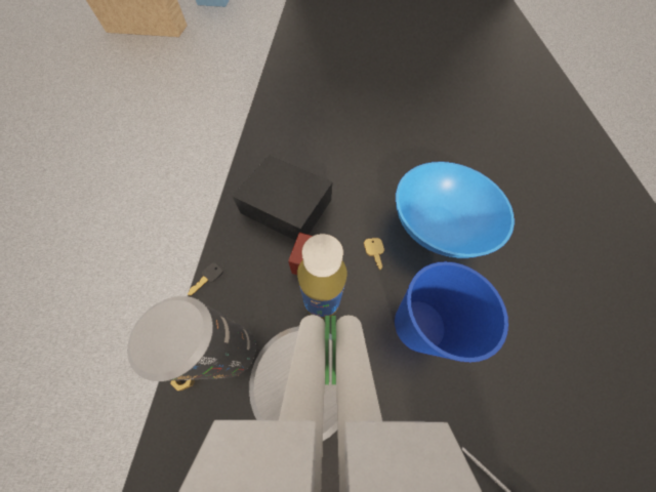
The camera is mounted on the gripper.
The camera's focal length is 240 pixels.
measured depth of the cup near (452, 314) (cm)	27.7
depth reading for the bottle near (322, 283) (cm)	19.5
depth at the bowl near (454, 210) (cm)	37.0
